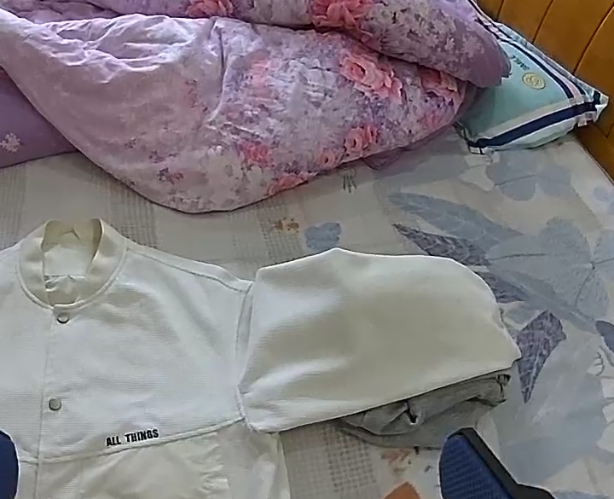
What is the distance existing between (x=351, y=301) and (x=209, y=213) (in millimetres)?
322

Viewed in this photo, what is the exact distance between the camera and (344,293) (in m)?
0.676

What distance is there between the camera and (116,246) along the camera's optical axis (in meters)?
0.761

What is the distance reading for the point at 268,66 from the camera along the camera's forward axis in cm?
92.8

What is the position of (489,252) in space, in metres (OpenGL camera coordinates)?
(0.341, -0.002, -0.933)

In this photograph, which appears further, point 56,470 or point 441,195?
point 441,195

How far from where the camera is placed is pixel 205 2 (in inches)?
40.49

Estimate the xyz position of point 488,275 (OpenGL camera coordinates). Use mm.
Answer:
(324, -41, -896)

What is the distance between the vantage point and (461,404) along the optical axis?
0.688 meters

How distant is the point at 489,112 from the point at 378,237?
497mm

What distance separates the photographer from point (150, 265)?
0.761 metres

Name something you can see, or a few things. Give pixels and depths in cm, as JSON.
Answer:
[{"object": "crumpled grey garment", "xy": [431, 409], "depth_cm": 65.6}, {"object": "teal pillow", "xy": [533, 103], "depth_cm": 113.8}]

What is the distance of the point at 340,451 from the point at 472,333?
237 mm

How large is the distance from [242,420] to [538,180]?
0.854 meters

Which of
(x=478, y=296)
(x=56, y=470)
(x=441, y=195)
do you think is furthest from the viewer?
(x=441, y=195)

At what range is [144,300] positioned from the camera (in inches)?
28.25

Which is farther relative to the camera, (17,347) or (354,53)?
(354,53)

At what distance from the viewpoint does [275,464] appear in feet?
1.947
